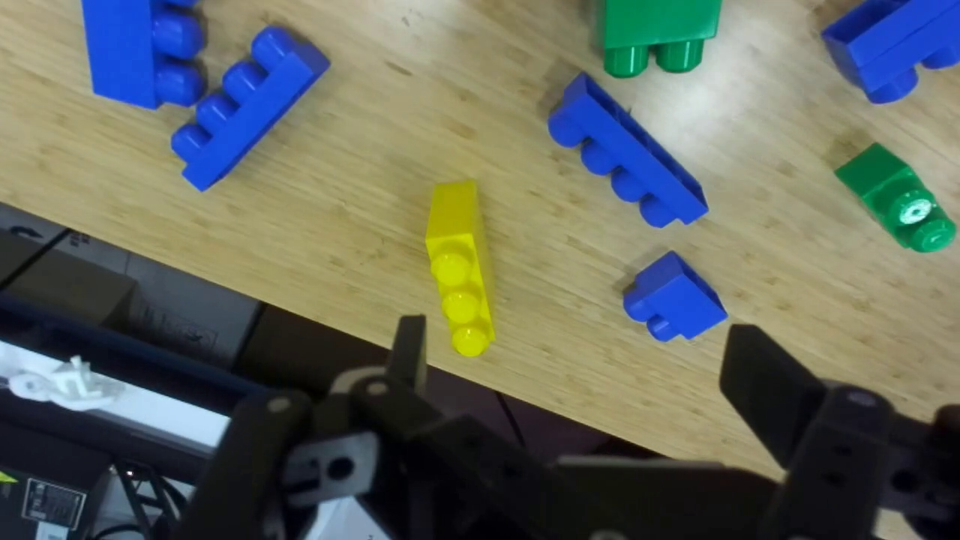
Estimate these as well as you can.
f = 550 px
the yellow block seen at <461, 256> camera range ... 34.1 cm
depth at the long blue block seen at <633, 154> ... 35.4 cm
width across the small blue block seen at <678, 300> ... 7.0 cm
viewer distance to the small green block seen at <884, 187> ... 36.1 cm
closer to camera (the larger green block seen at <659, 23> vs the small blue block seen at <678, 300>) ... The larger green block
